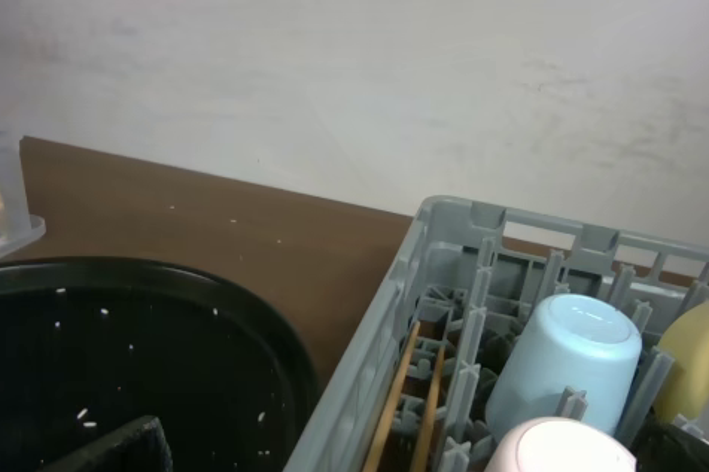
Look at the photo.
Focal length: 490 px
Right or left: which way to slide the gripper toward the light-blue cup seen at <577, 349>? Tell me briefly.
Right!

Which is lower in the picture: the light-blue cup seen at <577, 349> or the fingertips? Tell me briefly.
In the picture, the fingertips appear lower than the light-blue cup seen at <577, 349>.

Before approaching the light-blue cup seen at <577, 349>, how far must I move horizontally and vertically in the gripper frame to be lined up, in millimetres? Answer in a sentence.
Move 90 mm to the right and 67 mm down.

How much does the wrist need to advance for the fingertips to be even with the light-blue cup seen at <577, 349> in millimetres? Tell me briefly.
About 131 mm, forward only.

